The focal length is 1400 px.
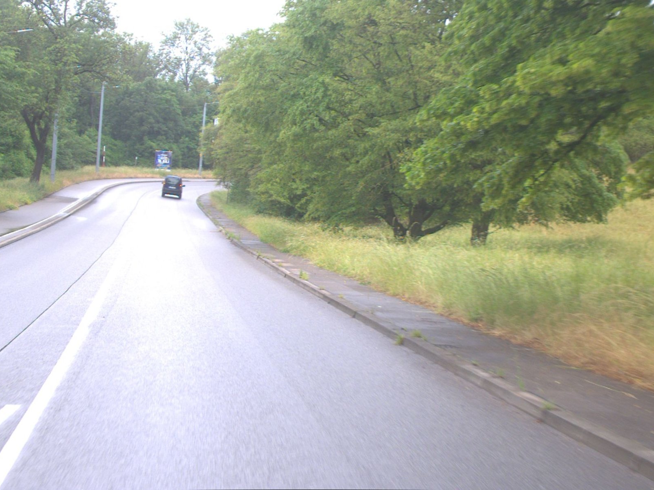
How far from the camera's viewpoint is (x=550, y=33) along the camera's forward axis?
631 inches

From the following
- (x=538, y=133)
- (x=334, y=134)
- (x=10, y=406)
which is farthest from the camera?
(x=334, y=134)

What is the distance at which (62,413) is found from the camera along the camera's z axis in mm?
10566

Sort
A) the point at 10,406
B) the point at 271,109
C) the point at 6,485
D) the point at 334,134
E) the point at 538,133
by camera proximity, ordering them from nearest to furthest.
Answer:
the point at 6,485 → the point at 10,406 → the point at 538,133 → the point at 334,134 → the point at 271,109

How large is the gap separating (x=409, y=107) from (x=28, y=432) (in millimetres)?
37280

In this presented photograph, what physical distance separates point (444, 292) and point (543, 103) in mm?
7923

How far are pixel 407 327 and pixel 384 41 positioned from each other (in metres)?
32.2

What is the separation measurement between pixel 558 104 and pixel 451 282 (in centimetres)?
699

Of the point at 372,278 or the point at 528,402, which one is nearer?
the point at 528,402

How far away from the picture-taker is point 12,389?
39.3 ft

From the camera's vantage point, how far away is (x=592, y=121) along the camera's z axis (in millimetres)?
18324

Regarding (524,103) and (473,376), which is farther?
(524,103)

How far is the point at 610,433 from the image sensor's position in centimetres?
943

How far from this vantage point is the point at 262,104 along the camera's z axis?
5030cm

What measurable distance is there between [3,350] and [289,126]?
111ft

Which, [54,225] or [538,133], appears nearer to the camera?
[538,133]

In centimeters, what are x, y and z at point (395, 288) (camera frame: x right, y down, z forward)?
(127, 81, 2621)

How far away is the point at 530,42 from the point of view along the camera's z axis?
1616 cm

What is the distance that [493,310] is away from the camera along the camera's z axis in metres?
18.5

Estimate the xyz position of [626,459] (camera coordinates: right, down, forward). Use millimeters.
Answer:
(1848, 1319, 8676)

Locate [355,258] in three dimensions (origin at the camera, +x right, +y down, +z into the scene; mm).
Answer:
(671, 308, 33110)

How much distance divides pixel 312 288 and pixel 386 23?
2070 centimetres

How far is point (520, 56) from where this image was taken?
1625 cm
